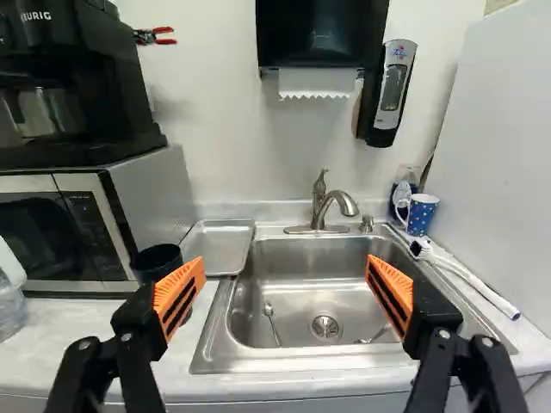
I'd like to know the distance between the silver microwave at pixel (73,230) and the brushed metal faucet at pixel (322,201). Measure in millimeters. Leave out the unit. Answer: 640
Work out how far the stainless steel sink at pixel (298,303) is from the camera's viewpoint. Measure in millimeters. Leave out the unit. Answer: 749
